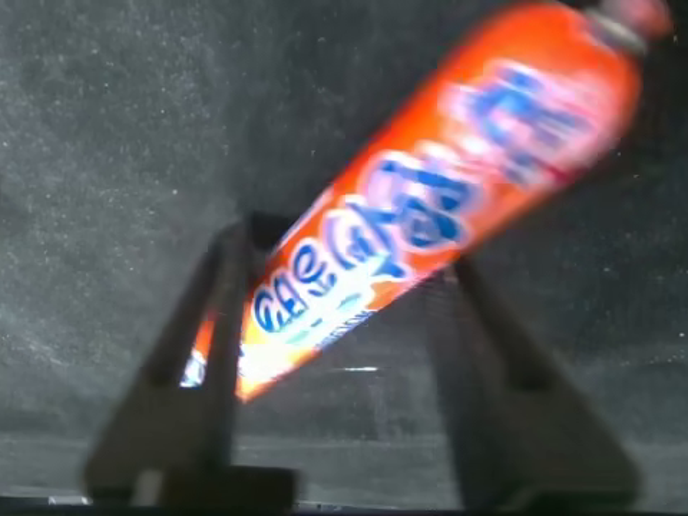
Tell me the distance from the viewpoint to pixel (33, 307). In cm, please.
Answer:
15.5 cm
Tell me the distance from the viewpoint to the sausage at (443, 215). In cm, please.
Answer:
9.8 cm
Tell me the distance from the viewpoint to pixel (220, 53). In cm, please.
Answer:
8.4 cm
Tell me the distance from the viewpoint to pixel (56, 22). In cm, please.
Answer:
8.1 cm
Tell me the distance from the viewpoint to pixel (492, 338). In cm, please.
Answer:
10.3 cm
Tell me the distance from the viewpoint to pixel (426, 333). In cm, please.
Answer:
14.9 cm
